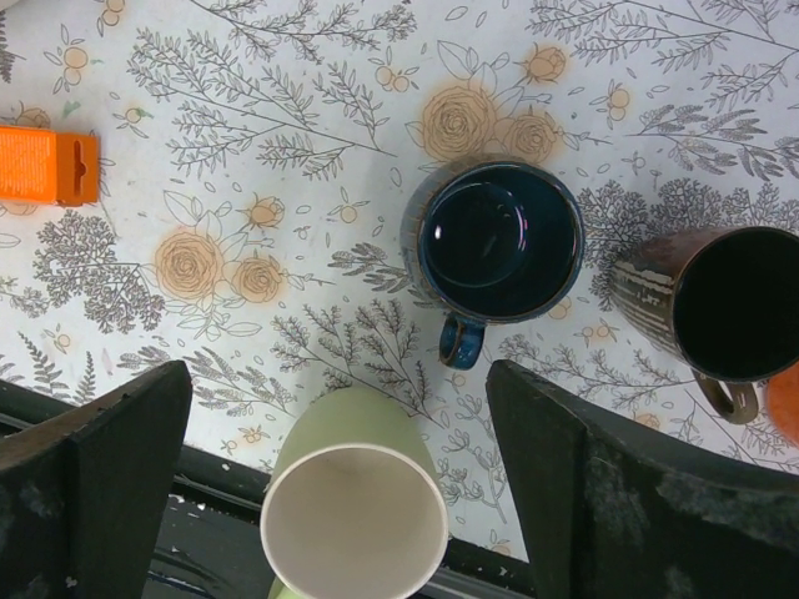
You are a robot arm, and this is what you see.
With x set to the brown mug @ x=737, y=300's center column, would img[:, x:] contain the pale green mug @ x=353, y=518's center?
No
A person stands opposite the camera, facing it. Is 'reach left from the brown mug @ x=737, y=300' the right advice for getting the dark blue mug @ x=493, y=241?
No
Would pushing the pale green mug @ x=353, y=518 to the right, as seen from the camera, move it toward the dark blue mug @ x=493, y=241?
Yes
